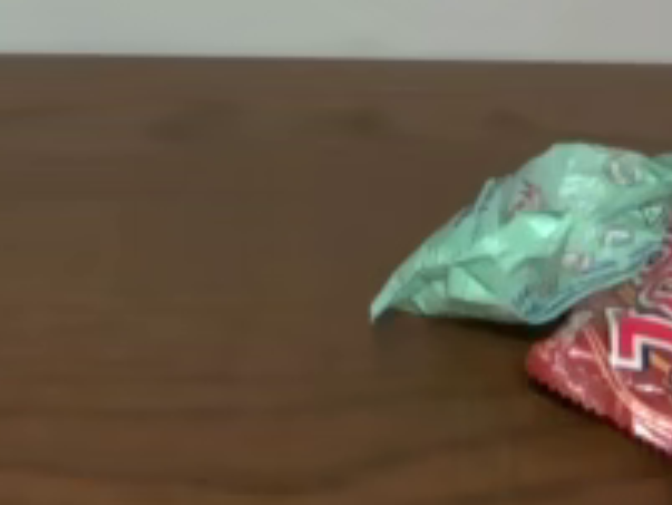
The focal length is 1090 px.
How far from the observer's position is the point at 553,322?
0.424 metres

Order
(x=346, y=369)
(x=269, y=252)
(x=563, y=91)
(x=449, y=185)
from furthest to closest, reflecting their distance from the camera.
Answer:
(x=563, y=91) > (x=449, y=185) > (x=269, y=252) > (x=346, y=369)

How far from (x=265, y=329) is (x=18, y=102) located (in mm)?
224

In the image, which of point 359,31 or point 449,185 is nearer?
point 449,185

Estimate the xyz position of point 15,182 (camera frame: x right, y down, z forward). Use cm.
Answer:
(-14.5, -3.2, 47.6)

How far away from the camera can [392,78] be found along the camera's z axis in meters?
0.610

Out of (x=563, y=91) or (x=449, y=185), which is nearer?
(x=449, y=185)

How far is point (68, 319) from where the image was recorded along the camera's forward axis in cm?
39.7

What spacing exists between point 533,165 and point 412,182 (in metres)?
0.089

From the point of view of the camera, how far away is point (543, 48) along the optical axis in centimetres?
64.0

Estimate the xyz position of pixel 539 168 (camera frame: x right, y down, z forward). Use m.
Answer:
(0.073, -0.032, 0.431)

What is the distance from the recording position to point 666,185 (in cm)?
43.3

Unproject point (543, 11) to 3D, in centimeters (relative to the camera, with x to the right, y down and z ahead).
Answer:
(10.9, -13.2, 62.9)

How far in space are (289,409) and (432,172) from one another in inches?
7.33

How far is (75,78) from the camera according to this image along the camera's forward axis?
1.890 feet

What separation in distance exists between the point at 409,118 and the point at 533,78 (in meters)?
0.094

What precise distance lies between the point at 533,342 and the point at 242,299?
0.348 ft

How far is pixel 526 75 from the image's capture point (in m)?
0.628

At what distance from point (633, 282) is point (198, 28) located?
0.297 m

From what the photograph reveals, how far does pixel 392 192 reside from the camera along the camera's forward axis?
0.504 meters

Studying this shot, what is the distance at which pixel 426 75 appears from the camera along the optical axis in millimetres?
618

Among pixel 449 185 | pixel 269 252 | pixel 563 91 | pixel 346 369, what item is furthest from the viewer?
pixel 563 91

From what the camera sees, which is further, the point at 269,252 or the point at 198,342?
the point at 269,252
